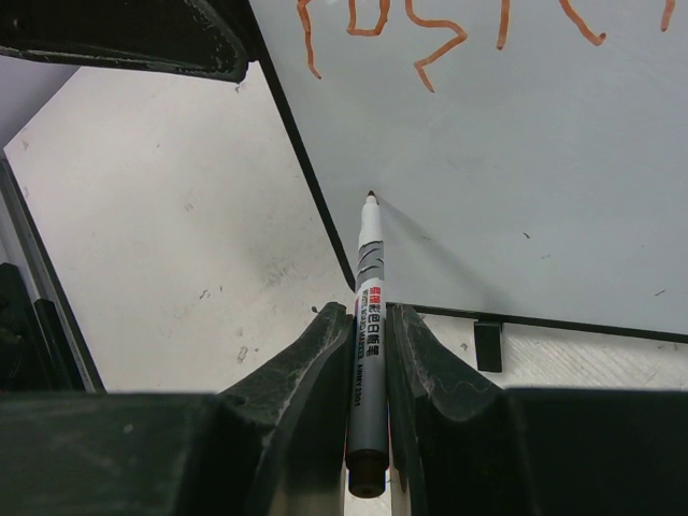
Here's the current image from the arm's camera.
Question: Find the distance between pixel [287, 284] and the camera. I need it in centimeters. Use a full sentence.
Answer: Pixel [287, 284] appears at a camera distance of 33.3 cm.

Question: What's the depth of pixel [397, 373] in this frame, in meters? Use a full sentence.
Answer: The estimated depth of pixel [397, 373] from the camera is 0.092 m.

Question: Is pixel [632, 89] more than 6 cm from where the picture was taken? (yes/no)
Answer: yes

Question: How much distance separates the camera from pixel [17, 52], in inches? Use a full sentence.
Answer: Pixel [17, 52] has a depth from the camera of 6.4 in.

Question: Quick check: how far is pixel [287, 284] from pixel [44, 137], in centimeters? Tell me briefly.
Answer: Straight-line distance, pixel [287, 284] to pixel [44, 137]: 37.9 cm.

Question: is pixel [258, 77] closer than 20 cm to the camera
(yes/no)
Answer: no

